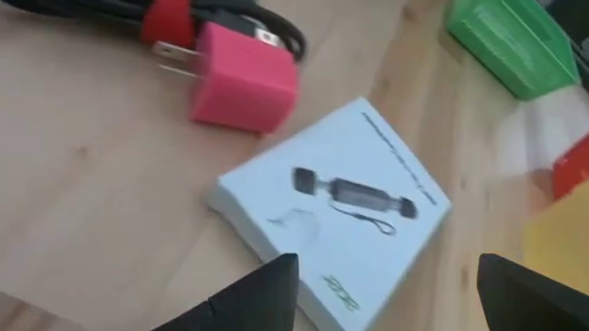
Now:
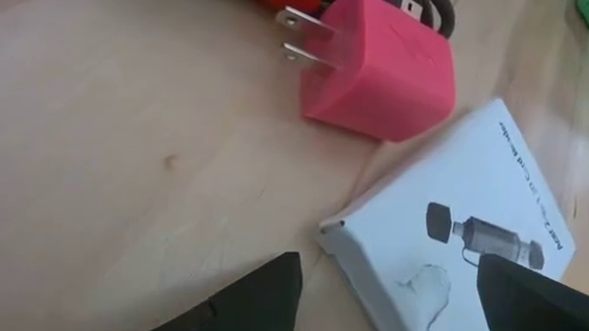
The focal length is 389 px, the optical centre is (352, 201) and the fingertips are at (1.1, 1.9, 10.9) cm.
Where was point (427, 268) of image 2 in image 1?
[296, 212]
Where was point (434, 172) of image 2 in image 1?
[300, 147]
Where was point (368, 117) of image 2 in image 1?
[236, 113]
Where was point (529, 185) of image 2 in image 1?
[397, 157]
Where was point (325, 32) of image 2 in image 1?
[195, 57]
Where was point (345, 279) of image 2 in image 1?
[232, 228]
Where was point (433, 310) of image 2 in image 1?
[303, 239]
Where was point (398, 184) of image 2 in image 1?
[265, 158]
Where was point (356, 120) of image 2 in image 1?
[229, 118]
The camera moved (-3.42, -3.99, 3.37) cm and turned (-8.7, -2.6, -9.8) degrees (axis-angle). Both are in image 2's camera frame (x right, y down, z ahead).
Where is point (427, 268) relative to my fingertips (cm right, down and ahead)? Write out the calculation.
Match in image 1: (296, 212)
Lens distortion: small
Corrected for the turn = (296, 212) rotated by (8.7, 2.6, 9.8) degrees = (317, 145)
Parallax in y = 145 - 268 = -123 px
Pixels from centre = 145 - 201 = -56 px
Depth = (focal length * move down - pixels from centre * move ahead) / parallax = (389 * (-3.99) - (-56) * 3.37) / (-123) = (-1552.11 - (-188.72)) / (-123) = -1363.39 / (-123) = 11.1 cm
Right of the camera = (x - centre x) * depth / focal length = (427 - 352) * 11.1 / 389 = 2.1 cm
Down from the camera = (y - centre y) * depth / focal length = (268 - 201) * 11.1 / 389 = 1.9 cm
From the fingertips = (right, down, depth) - fingertips = (2.1, 1.9, 11.1) - (1.1, 1.9, 10.9) = (1.0, 0.0, 0.2) cm
Between the fingers? yes
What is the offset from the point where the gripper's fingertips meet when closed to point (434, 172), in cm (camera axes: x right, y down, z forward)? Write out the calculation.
Match in image 1: (300, 147)
Lens distortion: small
Corrected for the turn = (300, 147) rotated by (8.7, 2.6, 9.8) degrees = (332, 79)
Parallax in x = 332 - 434 = -102 px
Pixels from centre = 332 - 352 = -20 px
Depth = (focal length * move right - pixels from centre * move ahead) / parallax = (389 * (-3.42) - (-20) * 3.37) / (-102) = (-1330.38 - (-67.4)) / (-102) = -1262.98 / (-102) = 12.4 cm
Right of the camera = (x - centre x) * depth / focal length = (434 - 352) * 12.4 / 389 = 2.6 cm
Down from the camera = (y - centre y) * depth / focal length = (172 - 201) * 12.4 / 389 = -0.9 cm
From the fingertips = (right, down, depth) - fingertips = (2.6, -0.9, 12.4) - (1.1, 1.9, 10.9) = (1.5, -2.8, 1.5) cm
Between the fingers? no
